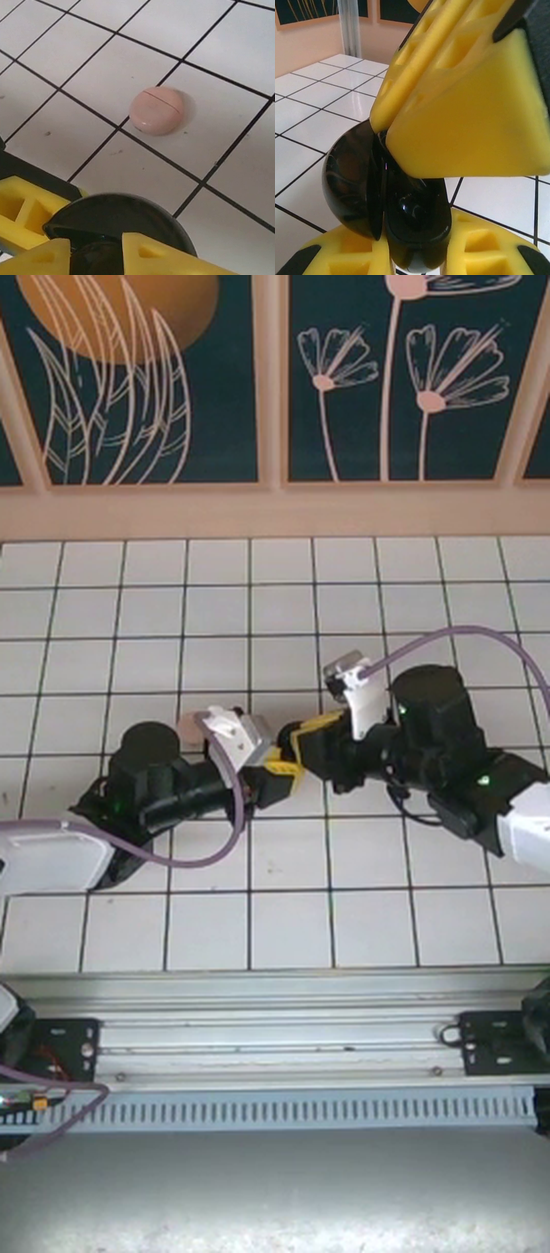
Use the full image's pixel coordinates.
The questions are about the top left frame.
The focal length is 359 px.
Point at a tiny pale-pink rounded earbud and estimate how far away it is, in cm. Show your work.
Pixel: (157, 110)
Edge pixels: (129, 111), (184, 111)
Span in the image = 184 - 129 = 55 px
True span ≈ 5.0 cm
Distance from the camera = focal length * true span / span in the image = 359 * 5.0 / 55 = 32.6 cm
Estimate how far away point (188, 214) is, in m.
0.283
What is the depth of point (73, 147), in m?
0.362
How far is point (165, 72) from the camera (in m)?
0.374
